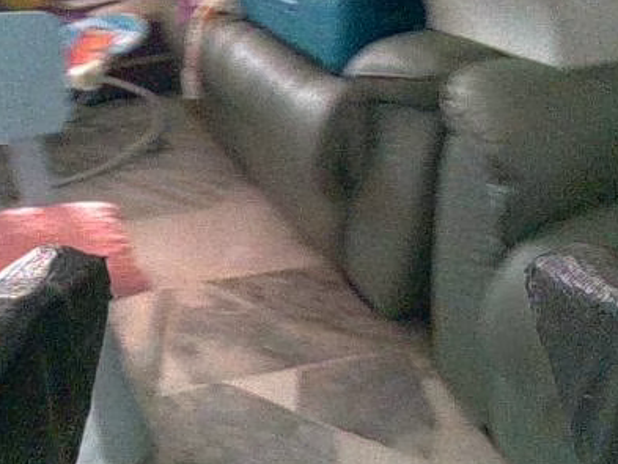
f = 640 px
What's the camera depth reading for the spot at pixel column 329, row 412?
Answer: 1.111 m.
As seen in the photo, which lies farther from the camera: the spot at pixel column 467, row 115 or the spot at pixel column 279, row 447?
Answer: The spot at pixel column 279, row 447.
Report the depth value at the spot at pixel column 541, row 265.
Answer: 0.101 m.
Give the depth of the spot at pixel column 13, row 87 relative to the camera.
Answer: 0.942 m.
Camera distance of the spot at pixel column 441, row 180?
Answer: 0.997 m.
Tell me the distance from the viewpoint to the spot at pixel column 477, row 16.
Answer: 0.978 m.
How far is it from the spot at pixel column 477, row 16 over to the spot at pixel column 279, row 447?
Answer: 0.745 m.
